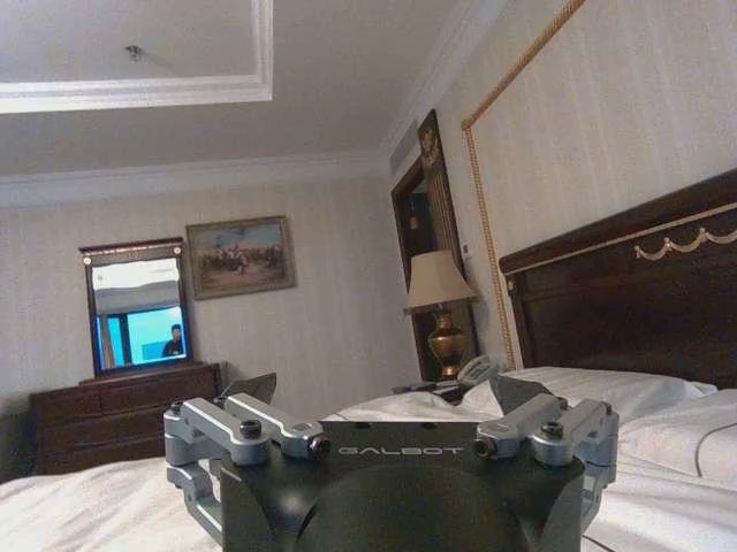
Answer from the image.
From the camera, how far is pixel (704,45)? (Unit: metres)
1.16 meters
So how far is pixel (378,232) from pixel (174,235)? (Unit: metres)
1.64 meters
What's the distance from my viewpoint to pixel (143,457)? (Unit: metres)
2.83 meters
How far does the camera sit from pixel (263,294)? (Unit: metres)
3.60 meters
Report the depth value at pixel (378,232). (Unit: metres)
3.88 meters
Depth estimate for pixel (538,84), please. (Unit: metres)
1.82 meters
Kindly provide the distance between pixel (143,457) and pixel (508,273). (Unit: metres)
2.47 meters
Estimate how far pixel (704,45) lies from pixel (263,294) in the physical scene. (Unit: metres)
3.05 meters
